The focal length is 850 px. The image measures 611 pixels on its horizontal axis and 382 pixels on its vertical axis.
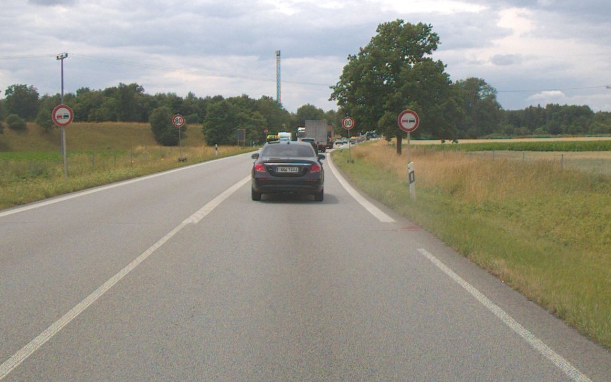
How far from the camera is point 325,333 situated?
675cm

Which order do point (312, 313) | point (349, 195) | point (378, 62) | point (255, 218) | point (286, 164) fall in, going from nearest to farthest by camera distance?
point (312, 313)
point (255, 218)
point (286, 164)
point (349, 195)
point (378, 62)

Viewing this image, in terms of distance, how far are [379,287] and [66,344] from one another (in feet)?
11.8

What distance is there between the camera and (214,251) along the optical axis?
37.6ft

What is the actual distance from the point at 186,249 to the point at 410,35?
213ft

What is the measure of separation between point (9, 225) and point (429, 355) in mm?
10702

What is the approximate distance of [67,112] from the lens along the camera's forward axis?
98.4ft

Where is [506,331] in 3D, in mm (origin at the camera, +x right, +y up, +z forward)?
(1613, -1071, 6875)

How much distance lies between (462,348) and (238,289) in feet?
9.13

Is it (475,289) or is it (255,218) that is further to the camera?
(255,218)

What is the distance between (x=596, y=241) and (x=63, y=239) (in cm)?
859

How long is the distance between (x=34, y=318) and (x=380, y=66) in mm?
72158

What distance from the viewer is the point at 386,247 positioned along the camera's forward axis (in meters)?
12.1

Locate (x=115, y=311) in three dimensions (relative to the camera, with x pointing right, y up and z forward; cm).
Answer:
(-166, -101, 748)

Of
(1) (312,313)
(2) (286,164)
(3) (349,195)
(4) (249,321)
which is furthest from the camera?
(3) (349,195)

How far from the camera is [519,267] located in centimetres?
964

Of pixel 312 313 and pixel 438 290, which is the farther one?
pixel 438 290

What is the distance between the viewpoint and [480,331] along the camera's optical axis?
22.5ft

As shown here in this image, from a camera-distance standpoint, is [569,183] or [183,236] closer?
[183,236]

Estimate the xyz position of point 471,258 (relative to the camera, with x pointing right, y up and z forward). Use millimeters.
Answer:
(2140, -829, 10992)

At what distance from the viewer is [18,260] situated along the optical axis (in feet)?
34.5

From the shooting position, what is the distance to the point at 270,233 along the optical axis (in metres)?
13.7

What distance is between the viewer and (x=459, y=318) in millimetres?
7425
